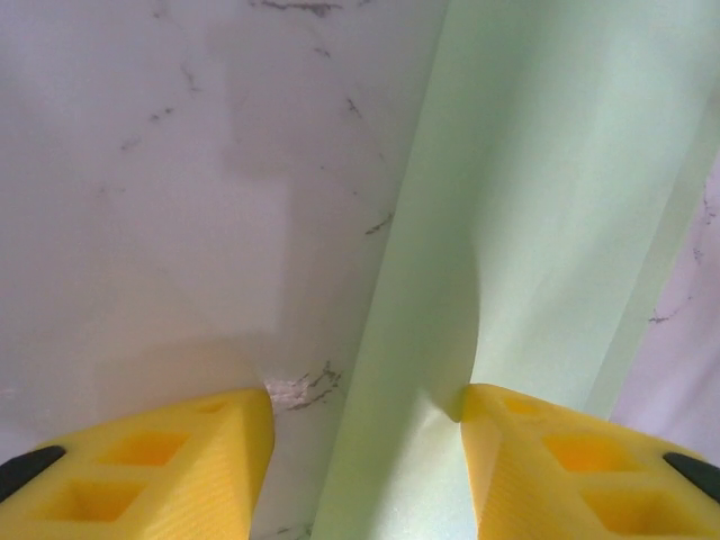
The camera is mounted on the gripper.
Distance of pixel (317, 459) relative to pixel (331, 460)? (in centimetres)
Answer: About 0.3 centimeters
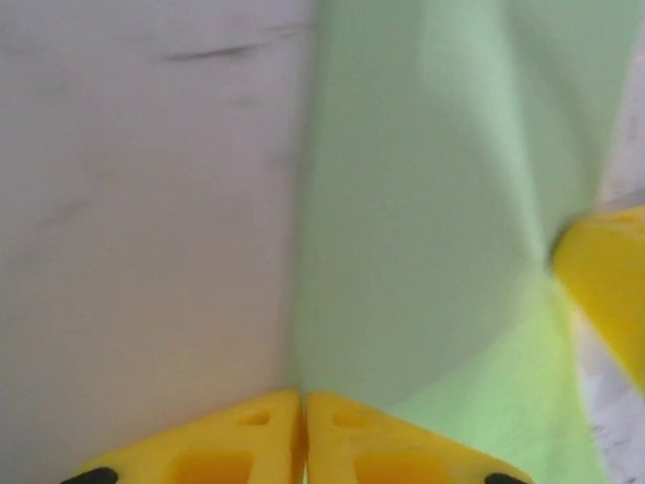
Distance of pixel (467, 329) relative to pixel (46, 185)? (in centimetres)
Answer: About 9.4 centimeters
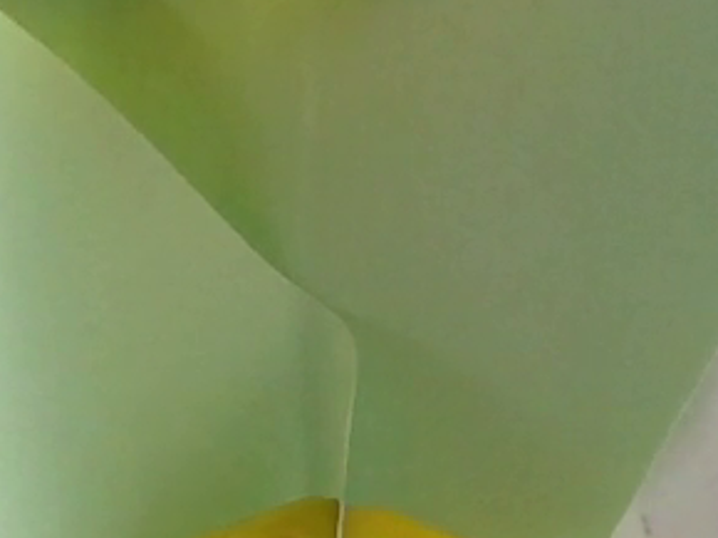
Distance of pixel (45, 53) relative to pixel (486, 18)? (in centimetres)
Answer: About 5.4 centimeters
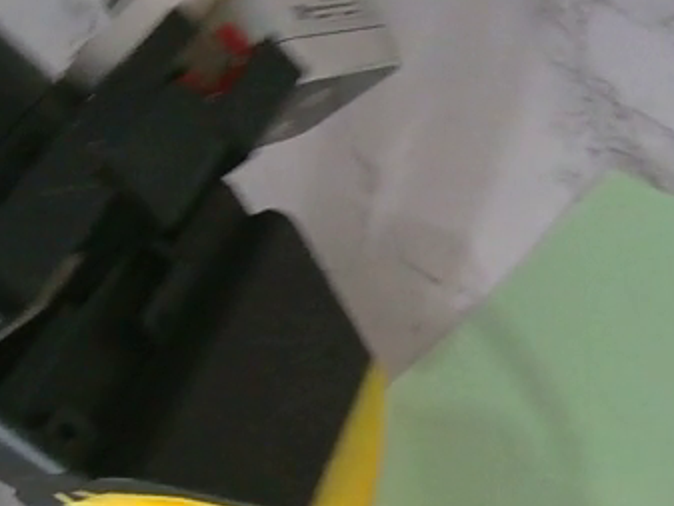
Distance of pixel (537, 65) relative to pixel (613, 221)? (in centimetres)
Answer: About 6.6 centimeters
